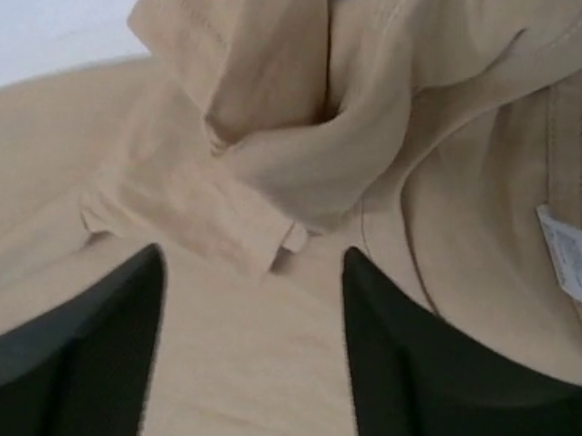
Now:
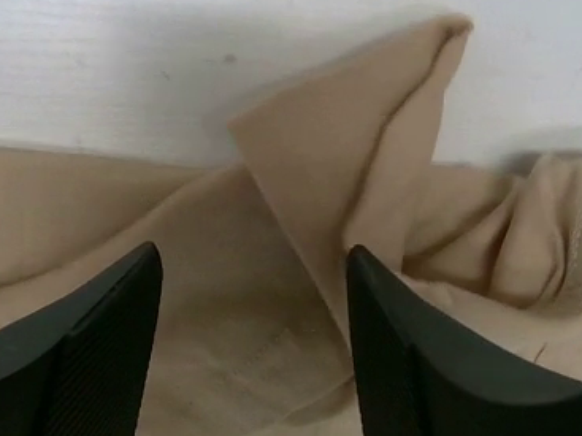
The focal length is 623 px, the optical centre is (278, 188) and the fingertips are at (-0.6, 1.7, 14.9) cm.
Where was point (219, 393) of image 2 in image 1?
[236, 220]
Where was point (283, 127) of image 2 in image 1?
[167, 9]
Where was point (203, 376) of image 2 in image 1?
[219, 206]
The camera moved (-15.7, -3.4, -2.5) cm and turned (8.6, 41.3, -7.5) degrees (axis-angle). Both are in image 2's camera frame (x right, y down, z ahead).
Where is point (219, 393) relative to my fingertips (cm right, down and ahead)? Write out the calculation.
In image 1: (236, 220)
Lens distortion: small
Without the rotation = (236, 220) rotated by (-8.6, -41.3, 7.5) degrees = (-372, 306)
Parallax in x = -372 − 219 = -591 px
Pixels from centre = -372 − 278 = -650 px
Depth = (focal length × move right − pixels from centre × move ahead) ÷ parallax = (623 × (-15.7) − (-650) × (-2.5)) ÷ (-591) = (-9781.1 − 1625) ÷ (-591) = -11406.1 ÷ (-591) = 19.3 cm
Right of the camera = (x − centre x) × depth ÷ focal length = (219 − 278) × 19.3 ÷ 623 = -1.8 cm
Down from the camera = (y − centre y) × depth ÷ focal length = (393 − 188) × 19.3 ÷ 623 = 6.4 cm
From the fingertips = (right, down, depth) − fingertips = (-1.8, 6.4, 19.3) − (-0.6, 1.7, 14.9) = (-1.2, 4.7, 4.4) cm
Between the fingers? no
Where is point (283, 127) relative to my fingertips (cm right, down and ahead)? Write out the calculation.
In image 1: (167, 9)
Lens distortion: small
Without the rotation = (167, 9) rotated by (-8.6, -41.3, 7.5) degrees = (-437, -15)
Parallax in x = -437 − 283 = -720 px
Pixels from centre = -437 − 278 = -715 px
Depth = (focal length × move right − pixels from centre × move ahead) ÷ parallax = (623 × (-15.7) − (-715) × (-2.5)) ÷ (-720) = (-9781.1 − 1787.5) ÷ (-720) = -11568.6 ÷ (-720) = 16.1 cm
Right of the camera = (x − centre x) × depth ÷ focal length = (283 − 278) × 16.1 ÷ 623 = 0.1 cm
Down from the camera = (y − centre y) × depth ÷ focal length = (127 − 188) × 16.1 ÷ 623 = -1.6 cm
From the fingertips = (right, down, depth) − fingertips = (0.1, -1.6, 16.1) − (-0.6, 1.7, 14.9) = (0.7, -3.3, 1.2) cm
Between the fingers? no
